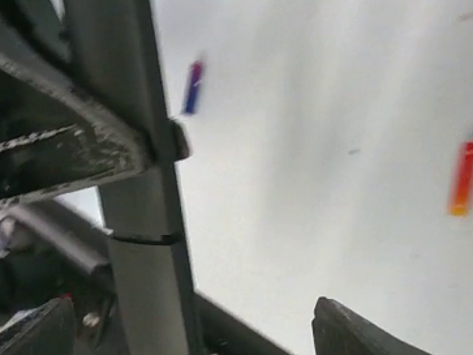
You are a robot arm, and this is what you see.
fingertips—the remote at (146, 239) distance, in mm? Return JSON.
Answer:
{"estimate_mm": 56}
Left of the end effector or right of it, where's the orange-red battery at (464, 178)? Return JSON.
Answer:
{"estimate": "right"}
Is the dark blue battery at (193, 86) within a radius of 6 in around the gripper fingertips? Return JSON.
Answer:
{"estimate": false}
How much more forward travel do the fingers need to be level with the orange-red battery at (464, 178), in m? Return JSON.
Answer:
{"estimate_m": 0.135}
